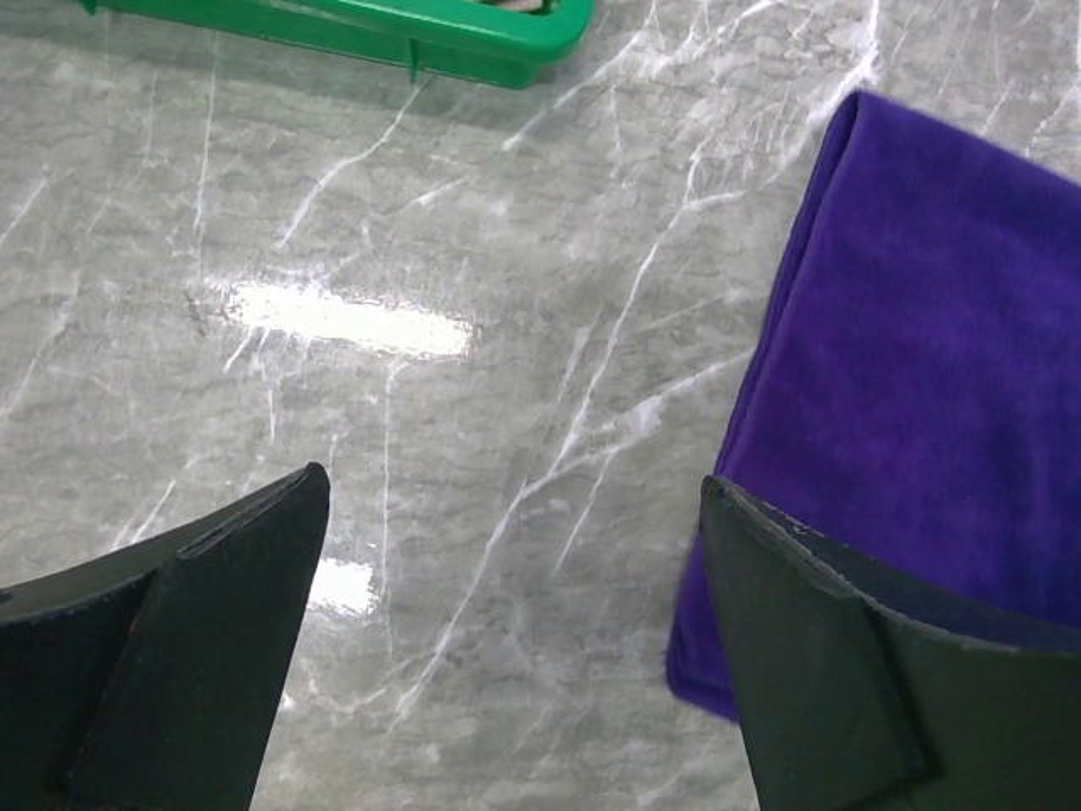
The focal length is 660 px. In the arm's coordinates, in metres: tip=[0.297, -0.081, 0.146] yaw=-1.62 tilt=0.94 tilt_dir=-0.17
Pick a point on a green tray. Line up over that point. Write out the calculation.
Green tray: pixel (456, 38)
Going straight down, the gripper lands at: (476, 466)
Gap right in the picture ≈ -0.012 m
Gap up in the picture ≈ 0.150 m
Picture right, in the arm's axes = (cos(yaw), sin(yaw)) = (cos(-1.62), sin(-1.62)) = (-0.049, -0.999)
Picture up, in the arm's axes = (-sin(yaw), cos(yaw)) = (0.999, -0.049)
Move = gap right × picture right + gap up × picture up = -0.012 × (-0.049, -0.999) + 0.150 × (0.999, -0.049) = (0.150, 0.005) m
New position = tip + move = (0.297, -0.081) + (0.150, 0.005) = (0.447, -0.076) m
Length of the move = √(0.150² + 0.005²) = 0.150 m
Lined up before moving (within 0.02 m)? 0.150 ≥ 0.02, so no
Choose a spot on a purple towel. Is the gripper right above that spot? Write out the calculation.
Purple towel: pixel (906, 421)
Going straight down, the gripper lands at: (476, 466)
Gap right in the picture ≈ 0.194 m
Gap up in the picture ≈ 0.022 m
Picture right, in the arm's axes = (cos(yaw), sin(yaw)) = (cos(-1.62), sin(-1.62)) = (-0.049, -0.999)
Picture up, in the arm's axes = (-sin(yaw), cos(yaw)) = (0.999, -0.049)
Move = gap right × picture right + gap up × picture up = 0.194 × (-0.049, -0.999) + 0.022 × (0.999, -0.049) = (0.012, -0.195) m
New position = tip + move = (0.297, -0.081) + (0.012, -0.195) = (0.309, -0.276) m
Length of the move = √(0.012² + (-0.195)²) = 0.195 m
Lined up (within 0.02 m)? 0.195 ≥ 0.02, so no
